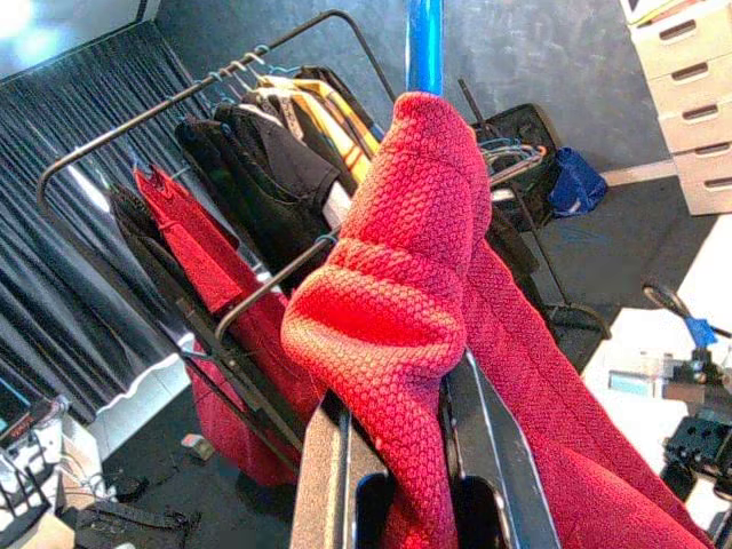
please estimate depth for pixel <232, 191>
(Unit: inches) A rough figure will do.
40
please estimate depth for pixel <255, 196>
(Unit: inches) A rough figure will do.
39
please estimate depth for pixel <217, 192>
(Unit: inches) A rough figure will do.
40
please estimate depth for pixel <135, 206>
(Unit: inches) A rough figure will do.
37
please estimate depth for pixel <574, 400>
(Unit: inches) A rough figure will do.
5
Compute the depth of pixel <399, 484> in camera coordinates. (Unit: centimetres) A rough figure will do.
6
